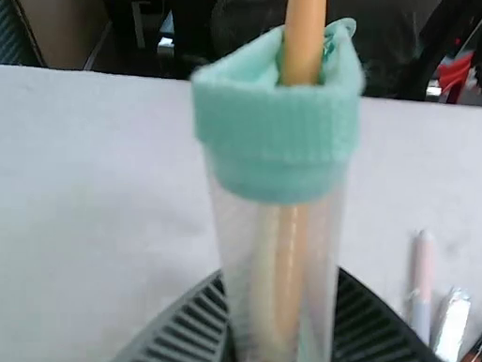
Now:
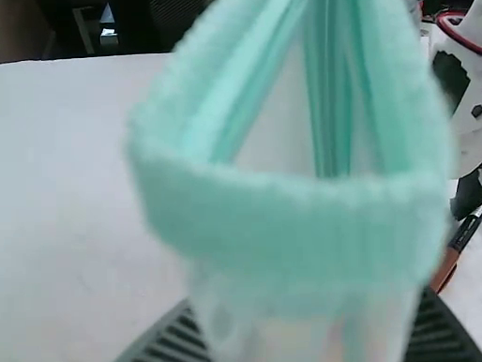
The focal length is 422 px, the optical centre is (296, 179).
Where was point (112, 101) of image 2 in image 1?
[161, 126]
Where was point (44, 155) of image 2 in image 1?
[87, 171]
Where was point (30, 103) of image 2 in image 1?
[83, 113]
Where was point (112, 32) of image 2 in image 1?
[170, 42]
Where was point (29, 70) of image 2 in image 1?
[87, 78]
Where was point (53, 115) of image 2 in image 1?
[103, 130]
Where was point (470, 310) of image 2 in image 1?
out of view
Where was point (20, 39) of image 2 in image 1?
[77, 22]
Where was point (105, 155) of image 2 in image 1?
[145, 182]
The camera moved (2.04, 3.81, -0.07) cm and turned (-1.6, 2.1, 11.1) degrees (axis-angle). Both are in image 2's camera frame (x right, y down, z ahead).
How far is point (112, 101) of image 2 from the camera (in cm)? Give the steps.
Match in image 1: (161, 126)
Lens distortion: small
Without the rotation = (161, 126) rotated by (1.6, -2.1, -11.1) degrees = (134, 142)
Parallax in y = 142 - 101 = 41 px
Pixels from centre = 142 - 179 = -37 px
Depth = (focal length × move down - pixels from centre × move ahead) / parallax = (422 × 3.81 - (-37) × (-0.07)) / 41 = (1607.82 - 2.59) / 41 = 1605.23 / 41 = 39.2 cm
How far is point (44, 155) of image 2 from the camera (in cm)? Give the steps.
Match in image 1: (87, 171)
Lens distortion: small
Without the rotation = (87, 171) rotated by (1.6, -2.1, -11.1) degrees = (69, 202)
Parallax in y = 202 - 155 = 47 px
Pixels from centre = 202 - 179 = 23 px
Depth = (focal length × move down - pixels from centre × move ahead) / parallax = (422 × 3.81 - 23 × (-0.07)) / 47 = (1607.82 - (-1.61)) / 47 = 1609.43 / 47 = 34.2 cm
